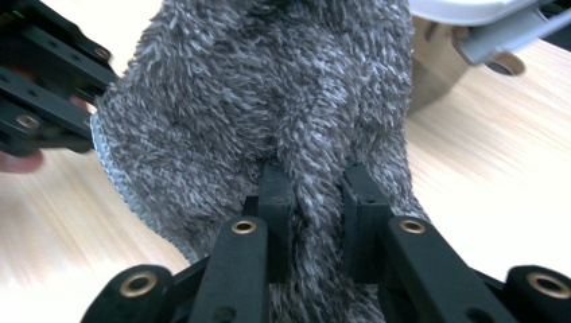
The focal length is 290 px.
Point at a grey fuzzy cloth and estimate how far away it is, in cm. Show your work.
Position in the image: (270, 100)
Edge pixels: (101, 161), (407, 161)
Size in pixels = 407 − 101 = 306 px
Real size ≈ 10.9 cm
Distance from the camera = focal length × real size / size in pixels = 290 × 10.9 / 306 = 10.3 cm
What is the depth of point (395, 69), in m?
0.095
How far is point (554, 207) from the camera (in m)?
0.237
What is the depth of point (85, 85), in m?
0.156
